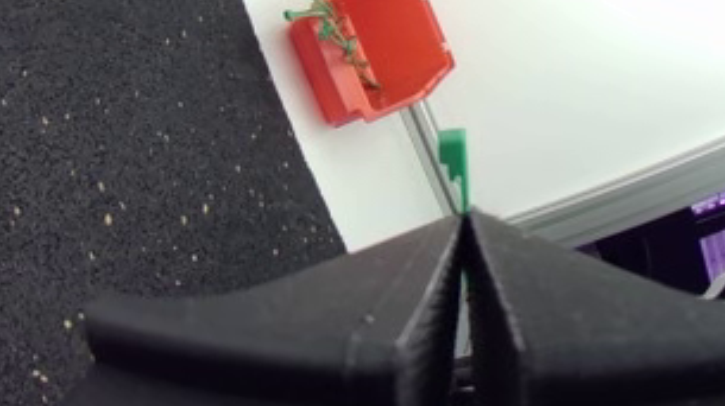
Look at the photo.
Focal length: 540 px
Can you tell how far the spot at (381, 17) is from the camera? 72.6 centimetres, roughly.
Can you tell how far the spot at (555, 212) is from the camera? 82.8 centimetres, roughly.
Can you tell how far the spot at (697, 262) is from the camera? 171.2 centimetres, roughly.
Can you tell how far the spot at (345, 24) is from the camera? 72.8 centimetres, roughly.
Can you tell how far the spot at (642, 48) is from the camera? 72.5 centimetres, roughly.
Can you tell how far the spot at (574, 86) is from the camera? 78.3 centimetres, roughly.
